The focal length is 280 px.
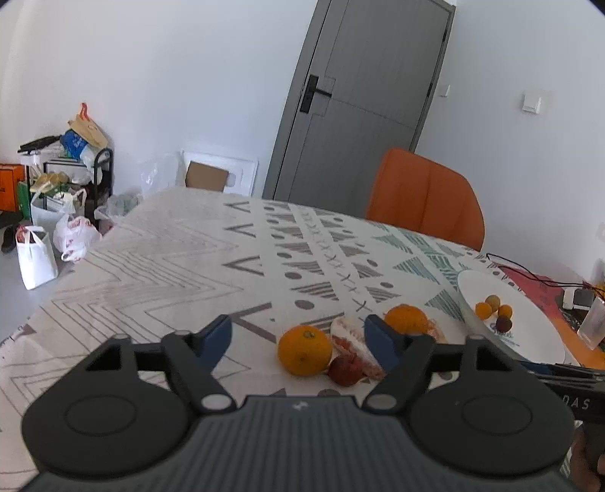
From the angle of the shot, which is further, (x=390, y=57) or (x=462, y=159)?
(x=390, y=57)

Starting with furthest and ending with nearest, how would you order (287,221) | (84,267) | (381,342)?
(287,221)
(84,267)
(381,342)

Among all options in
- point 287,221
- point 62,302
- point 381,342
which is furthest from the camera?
point 287,221

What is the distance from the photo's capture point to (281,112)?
146.8 cm

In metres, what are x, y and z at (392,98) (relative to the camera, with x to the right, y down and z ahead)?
(0.554, -0.909, 1.503)

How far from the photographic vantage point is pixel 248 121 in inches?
57.52

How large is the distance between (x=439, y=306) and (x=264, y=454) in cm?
33.4

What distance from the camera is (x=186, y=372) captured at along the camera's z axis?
0.226ft

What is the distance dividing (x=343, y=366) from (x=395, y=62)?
178.7 centimetres

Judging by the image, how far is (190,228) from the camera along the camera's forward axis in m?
0.330

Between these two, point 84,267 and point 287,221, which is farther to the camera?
point 287,221

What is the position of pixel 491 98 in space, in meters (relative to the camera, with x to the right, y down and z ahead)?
(0.940, -0.741, 1.031)

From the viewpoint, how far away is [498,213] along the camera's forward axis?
1.010 meters

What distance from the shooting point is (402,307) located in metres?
0.248

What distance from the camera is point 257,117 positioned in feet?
4.795

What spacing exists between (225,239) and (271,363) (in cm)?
17.8

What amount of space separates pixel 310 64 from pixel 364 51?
0.342 metres

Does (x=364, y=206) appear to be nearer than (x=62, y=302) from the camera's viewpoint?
No

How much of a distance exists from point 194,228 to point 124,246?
0.314ft

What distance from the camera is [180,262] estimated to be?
0.862 feet

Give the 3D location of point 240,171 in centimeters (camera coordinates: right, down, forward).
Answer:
(-35.7, -43.2, 157.1)

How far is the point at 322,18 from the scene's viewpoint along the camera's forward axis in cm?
120.9

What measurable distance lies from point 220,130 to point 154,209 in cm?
129.1
